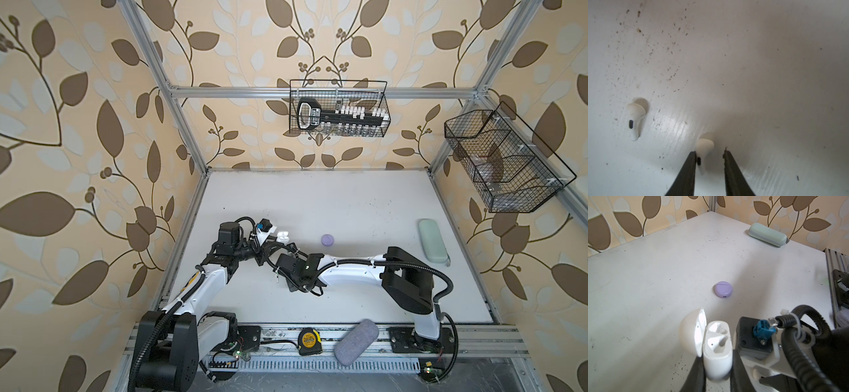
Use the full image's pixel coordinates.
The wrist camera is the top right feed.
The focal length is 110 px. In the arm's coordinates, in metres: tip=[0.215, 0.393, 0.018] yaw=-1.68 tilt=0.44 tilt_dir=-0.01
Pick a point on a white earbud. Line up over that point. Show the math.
White earbud: pixel (704, 147)
Spot straight below the gripper: (708, 153)
Error right in the image ≈ -0.004 m
Error up in the image ≈ 0.006 m
Image right, in the arm's axes = (cos(yaw), sin(yaw)) = (cos(-1.68), sin(-1.68)) = (-0.109, -0.994)
Image up, in the arm's axes = (-sin(yaw), cos(yaw)) = (0.994, -0.109)
Move = error right × image right + error up × image up = -0.004 × (-0.109, -0.994) + 0.006 × (0.994, -0.109) = (0.006, 0.003) m
New position = tip + move = (0.215, 0.393) + (0.006, 0.003) = (0.221, 0.396) m
Length of the move = √(0.006² + 0.003²) = 0.007 m
Lined up already (within 0.02 m)? 0.007 < 0.02, so yes
